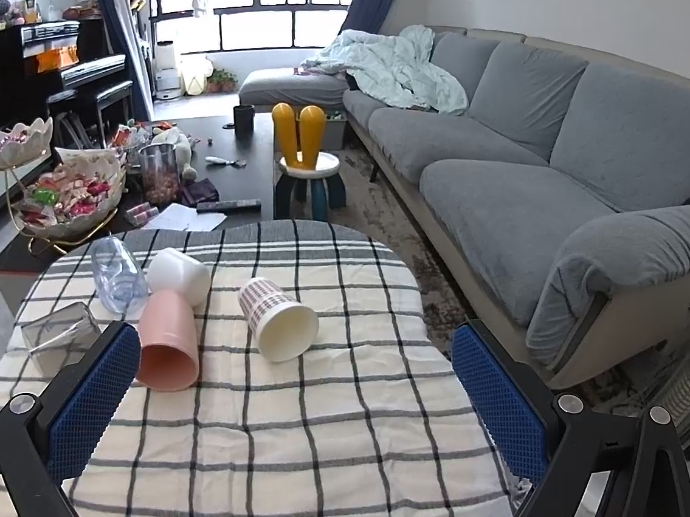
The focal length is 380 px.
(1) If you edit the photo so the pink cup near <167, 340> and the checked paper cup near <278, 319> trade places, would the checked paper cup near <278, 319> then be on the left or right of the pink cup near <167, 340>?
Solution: Left.
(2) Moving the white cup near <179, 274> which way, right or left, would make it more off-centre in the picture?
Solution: Left.
